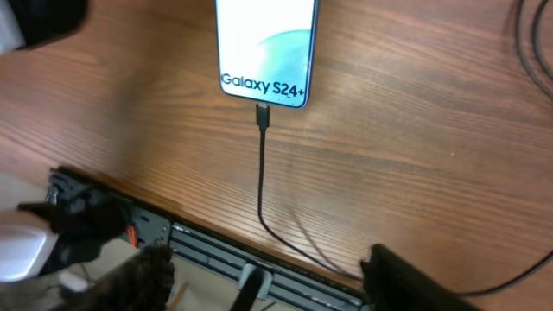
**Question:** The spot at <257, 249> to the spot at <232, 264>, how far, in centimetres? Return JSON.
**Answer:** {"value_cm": 4.5}

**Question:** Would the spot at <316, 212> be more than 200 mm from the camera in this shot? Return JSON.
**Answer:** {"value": true}

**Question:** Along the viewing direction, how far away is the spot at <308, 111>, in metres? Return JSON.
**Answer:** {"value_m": 0.380}

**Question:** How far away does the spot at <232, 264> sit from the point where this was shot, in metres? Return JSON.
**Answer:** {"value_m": 0.432}

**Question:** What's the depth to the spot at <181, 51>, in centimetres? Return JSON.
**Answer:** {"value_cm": 41.1}

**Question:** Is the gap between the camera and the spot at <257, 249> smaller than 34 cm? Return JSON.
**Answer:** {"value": false}

